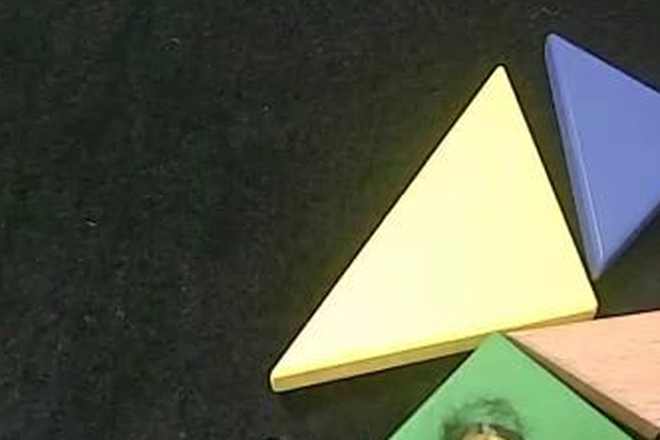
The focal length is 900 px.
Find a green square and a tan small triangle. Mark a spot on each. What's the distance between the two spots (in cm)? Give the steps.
Green square: at (531, 427), depth: about 16.9 cm
Tan small triangle: at (639, 359), depth: about 17.7 cm
Gap in the image plane: about 2.6 cm
Depth gap = 17.7 - 16.9 = 0.8 cm
Distance = sqrt(gap in the image plane^2 + depth gap^2) = sqrt(2.6^2 + 0.8^2) = 2.7 cm
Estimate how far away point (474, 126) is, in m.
0.204
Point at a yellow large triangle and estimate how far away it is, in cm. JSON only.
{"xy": [452, 243], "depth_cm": 19.0}
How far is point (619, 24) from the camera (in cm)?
22.6
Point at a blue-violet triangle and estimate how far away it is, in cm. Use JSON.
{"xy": [621, 140], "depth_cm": 20.1}
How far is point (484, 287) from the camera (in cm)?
18.4
